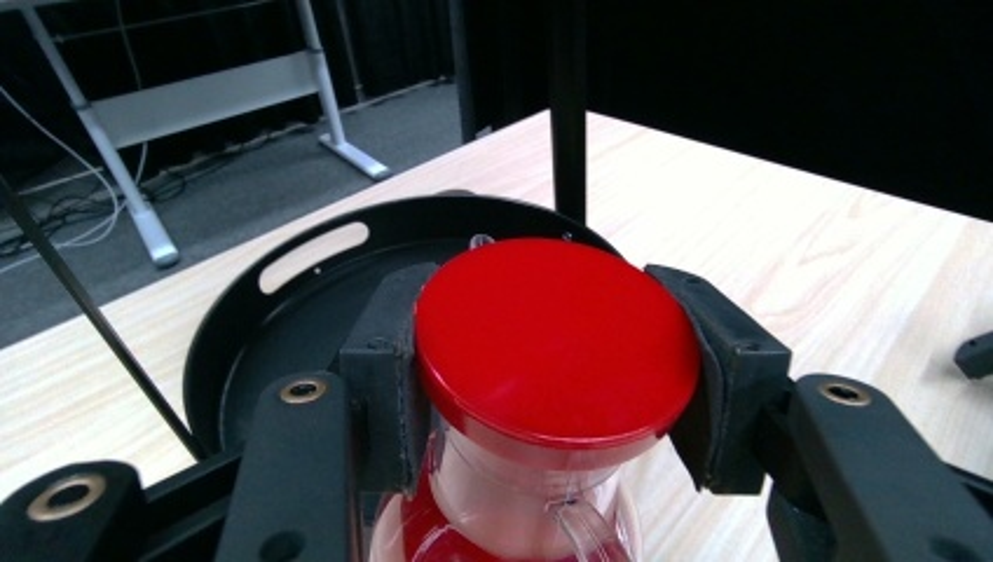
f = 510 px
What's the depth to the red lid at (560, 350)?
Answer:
about 7.9 cm
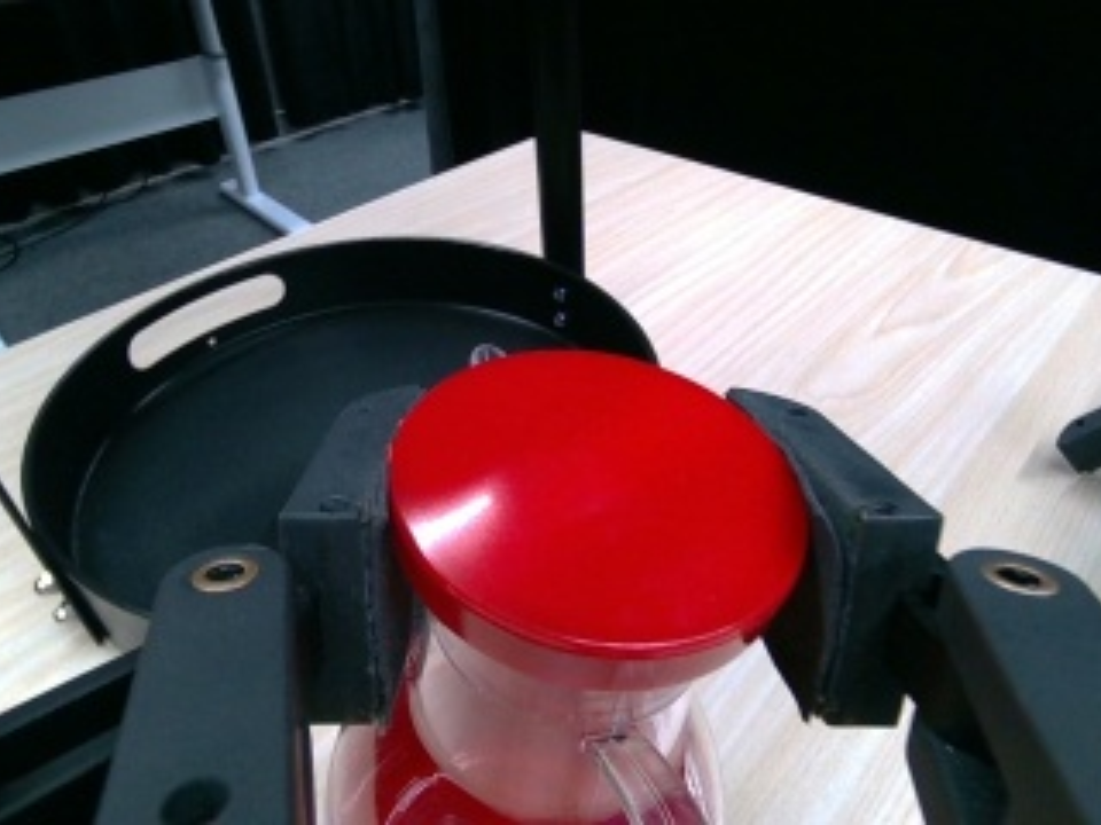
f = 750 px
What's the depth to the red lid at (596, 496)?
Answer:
about 8.1 cm
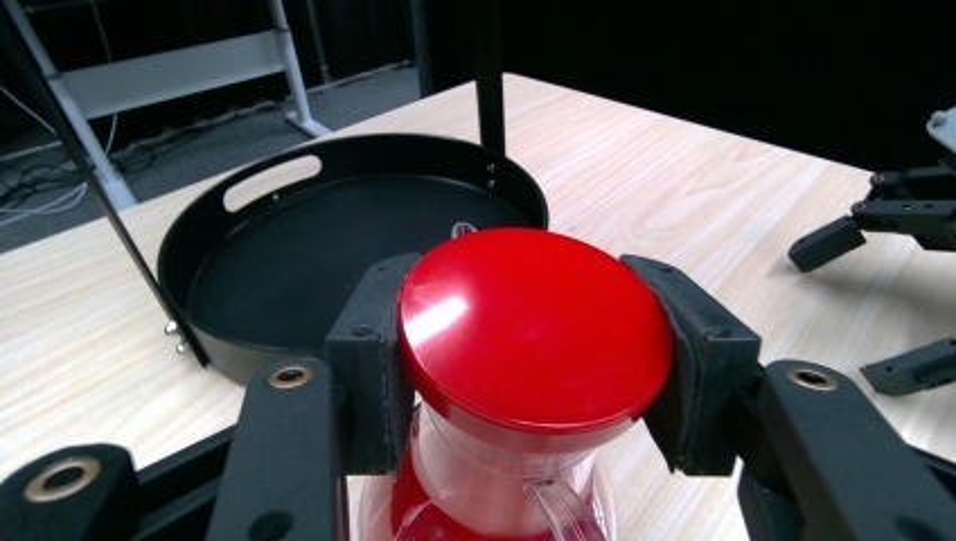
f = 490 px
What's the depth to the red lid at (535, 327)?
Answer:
about 8.0 cm
